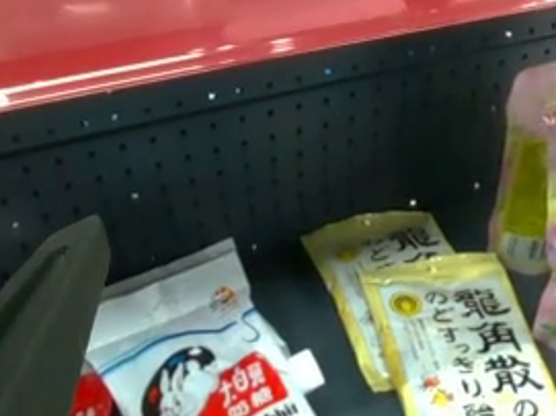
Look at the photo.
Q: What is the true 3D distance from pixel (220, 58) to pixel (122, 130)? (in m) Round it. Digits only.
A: 0.39
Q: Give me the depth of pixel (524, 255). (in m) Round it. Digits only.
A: 0.60
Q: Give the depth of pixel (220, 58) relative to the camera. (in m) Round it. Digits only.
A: 0.17
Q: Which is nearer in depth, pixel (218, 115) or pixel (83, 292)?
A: pixel (83, 292)
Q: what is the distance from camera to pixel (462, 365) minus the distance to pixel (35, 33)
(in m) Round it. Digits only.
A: 0.36
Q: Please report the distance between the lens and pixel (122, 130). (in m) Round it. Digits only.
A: 0.54
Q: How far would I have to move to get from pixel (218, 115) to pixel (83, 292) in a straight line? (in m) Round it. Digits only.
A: 0.46
